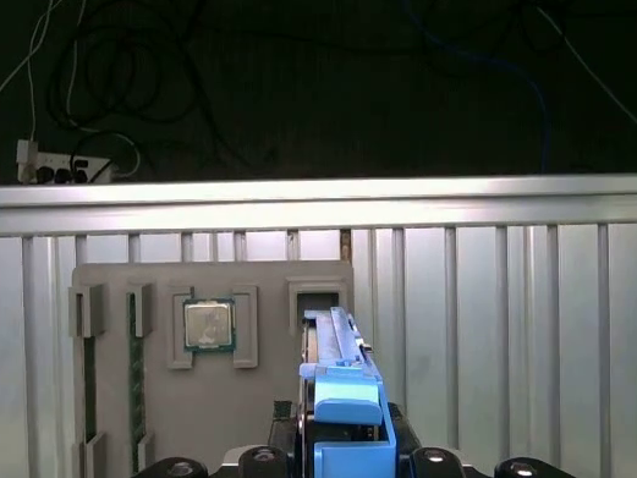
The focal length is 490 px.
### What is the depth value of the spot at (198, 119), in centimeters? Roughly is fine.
Maybe 119 cm.

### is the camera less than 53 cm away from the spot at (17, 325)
Yes.

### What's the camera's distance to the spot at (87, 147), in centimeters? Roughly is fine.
Looks like 118 cm.

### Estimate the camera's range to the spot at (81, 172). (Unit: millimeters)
Maybe 1168 mm.

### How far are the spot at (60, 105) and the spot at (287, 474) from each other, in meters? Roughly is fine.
Straight line: 1.31 m.

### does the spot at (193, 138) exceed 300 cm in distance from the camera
No.

